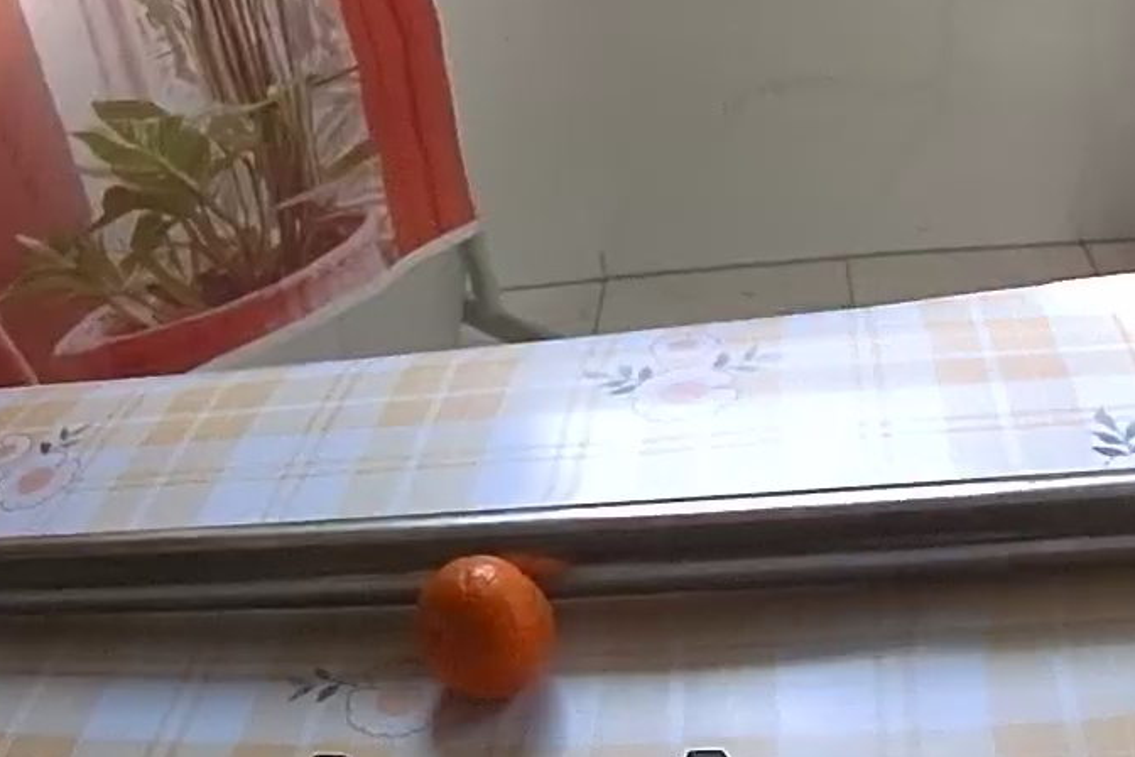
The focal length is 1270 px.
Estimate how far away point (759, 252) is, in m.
1.50
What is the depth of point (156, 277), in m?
1.13
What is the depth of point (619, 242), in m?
1.52
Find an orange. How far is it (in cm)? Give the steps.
Position in the image: (487, 627)
Endpoints: (486, 555), (486, 700)
Size in the image = 700 - 555 = 145 px
True size ≈ 4.0 cm
Depth = focal length · true size / size in the image = 1270 · 4.0 / 145 = 35.0 cm
